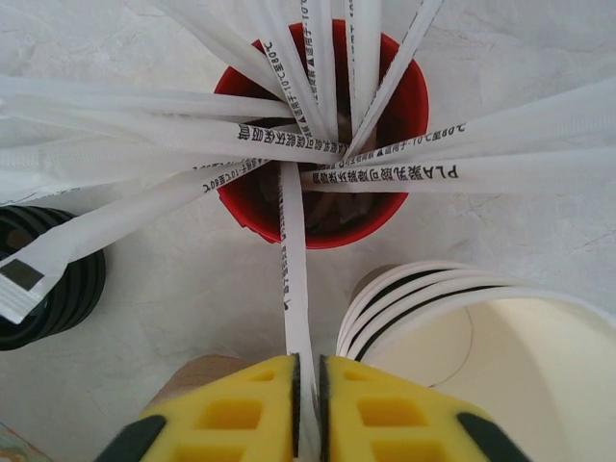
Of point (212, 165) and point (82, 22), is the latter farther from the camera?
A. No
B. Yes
B. Yes
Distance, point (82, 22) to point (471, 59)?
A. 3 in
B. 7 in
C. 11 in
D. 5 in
C. 11 in
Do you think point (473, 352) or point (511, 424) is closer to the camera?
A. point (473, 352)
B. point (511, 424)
B. point (511, 424)
